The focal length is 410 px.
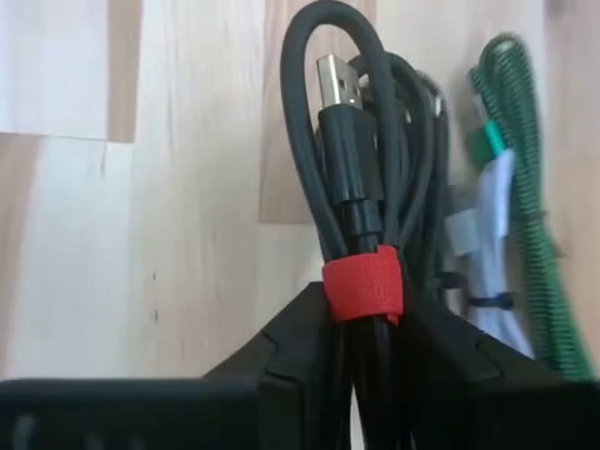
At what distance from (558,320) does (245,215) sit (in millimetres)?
132

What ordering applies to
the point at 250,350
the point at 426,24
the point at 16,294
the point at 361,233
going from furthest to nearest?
1. the point at 426,24
2. the point at 16,294
3. the point at 361,233
4. the point at 250,350

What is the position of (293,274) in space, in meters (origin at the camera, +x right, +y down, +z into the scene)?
(-0.002, 0.018, 0.152)

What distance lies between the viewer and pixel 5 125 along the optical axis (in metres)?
0.135

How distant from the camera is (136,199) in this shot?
0.142 metres

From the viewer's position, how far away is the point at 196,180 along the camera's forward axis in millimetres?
147

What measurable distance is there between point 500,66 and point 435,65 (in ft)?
0.087

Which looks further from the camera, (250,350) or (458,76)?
(458,76)

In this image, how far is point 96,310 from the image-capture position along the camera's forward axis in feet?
0.448

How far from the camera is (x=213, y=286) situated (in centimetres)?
14.5

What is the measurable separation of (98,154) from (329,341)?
0.106 m

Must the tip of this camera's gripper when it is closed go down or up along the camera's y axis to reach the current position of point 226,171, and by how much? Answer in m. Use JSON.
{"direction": "up", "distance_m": 0.039}

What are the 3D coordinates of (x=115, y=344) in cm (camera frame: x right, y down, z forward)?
(-6.1, 4.0, 13.7)

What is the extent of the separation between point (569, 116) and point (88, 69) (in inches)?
8.16

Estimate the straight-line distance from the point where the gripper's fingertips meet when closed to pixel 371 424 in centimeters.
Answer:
3.5

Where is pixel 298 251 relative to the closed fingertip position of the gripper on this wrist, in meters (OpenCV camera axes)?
(-0.016, -0.009, 0.045)

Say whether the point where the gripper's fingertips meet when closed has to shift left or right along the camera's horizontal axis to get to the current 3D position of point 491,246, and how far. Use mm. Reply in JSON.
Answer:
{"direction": "right", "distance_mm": 58}

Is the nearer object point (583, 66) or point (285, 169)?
point (285, 169)

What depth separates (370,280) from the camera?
0.086 m

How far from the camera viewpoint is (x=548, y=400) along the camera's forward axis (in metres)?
0.042

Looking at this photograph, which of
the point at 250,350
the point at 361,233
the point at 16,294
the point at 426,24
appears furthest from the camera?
the point at 426,24

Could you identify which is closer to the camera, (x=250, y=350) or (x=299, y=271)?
(x=250, y=350)

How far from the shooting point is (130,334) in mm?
138

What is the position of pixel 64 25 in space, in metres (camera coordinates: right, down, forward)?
(-0.080, -0.068, 0.142)

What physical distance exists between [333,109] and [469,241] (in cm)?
8.6

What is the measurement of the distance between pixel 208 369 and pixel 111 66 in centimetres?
11.1

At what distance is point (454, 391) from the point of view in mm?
65
